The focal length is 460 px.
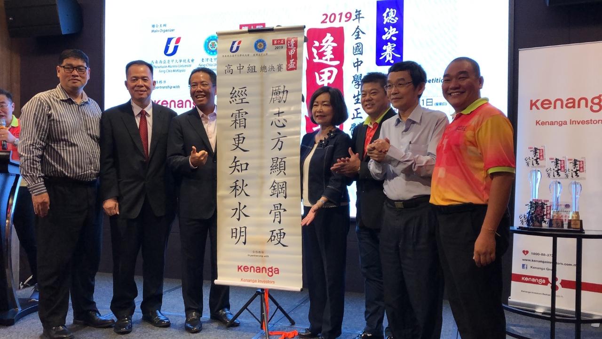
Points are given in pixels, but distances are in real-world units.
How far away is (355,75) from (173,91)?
1741 mm

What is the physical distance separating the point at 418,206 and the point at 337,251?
660mm

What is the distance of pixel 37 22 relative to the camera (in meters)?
4.56

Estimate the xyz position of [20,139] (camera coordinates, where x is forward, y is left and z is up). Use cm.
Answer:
(277, 167, 18)

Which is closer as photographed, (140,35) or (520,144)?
(520,144)

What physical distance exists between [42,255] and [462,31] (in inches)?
132

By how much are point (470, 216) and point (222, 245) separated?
131cm

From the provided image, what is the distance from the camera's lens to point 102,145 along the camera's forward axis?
3010 mm

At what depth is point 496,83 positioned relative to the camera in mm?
3574

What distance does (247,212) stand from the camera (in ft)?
8.24

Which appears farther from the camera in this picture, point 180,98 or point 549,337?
point 180,98

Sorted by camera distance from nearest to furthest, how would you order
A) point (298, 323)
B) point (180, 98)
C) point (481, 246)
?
point (481, 246), point (298, 323), point (180, 98)

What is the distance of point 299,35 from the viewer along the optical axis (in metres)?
2.42

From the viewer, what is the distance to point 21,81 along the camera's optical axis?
16.1 ft

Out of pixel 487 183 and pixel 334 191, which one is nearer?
pixel 487 183

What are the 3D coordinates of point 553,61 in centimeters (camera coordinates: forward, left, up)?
(324, -177, 75)

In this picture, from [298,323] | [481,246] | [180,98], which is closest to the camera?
[481,246]

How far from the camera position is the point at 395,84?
236cm

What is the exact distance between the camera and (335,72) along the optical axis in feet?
12.9

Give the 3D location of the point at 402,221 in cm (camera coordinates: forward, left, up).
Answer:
(224, -49, -25)

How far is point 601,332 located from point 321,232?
200 centimetres

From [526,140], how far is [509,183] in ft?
5.54

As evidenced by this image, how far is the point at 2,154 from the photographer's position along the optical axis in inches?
119
